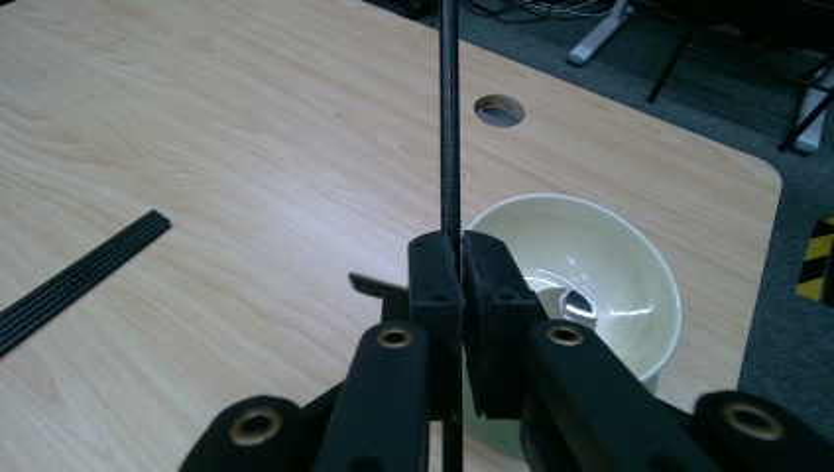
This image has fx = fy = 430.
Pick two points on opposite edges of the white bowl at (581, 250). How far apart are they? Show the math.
Actual size ≈ 11.4 cm
Edge pixels: (514, 198), (678, 339)
Size in the image = √((678 − 514)² + (339 − 198)²) = 216 px
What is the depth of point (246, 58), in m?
0.449
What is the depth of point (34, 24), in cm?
46.7
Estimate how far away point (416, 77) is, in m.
0.440
